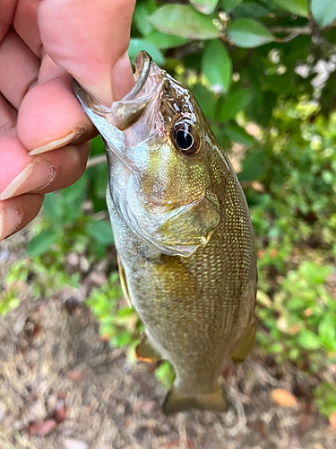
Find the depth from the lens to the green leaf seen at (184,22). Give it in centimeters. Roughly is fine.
approximately 28 cm

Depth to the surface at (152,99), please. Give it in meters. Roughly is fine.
approximately 0.22 m

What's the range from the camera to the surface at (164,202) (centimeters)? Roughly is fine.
approximately 24 cm

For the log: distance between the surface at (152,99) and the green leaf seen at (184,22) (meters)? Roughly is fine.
approximately 0.09 m

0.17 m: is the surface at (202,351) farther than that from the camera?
yes

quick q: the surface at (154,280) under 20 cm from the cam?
no

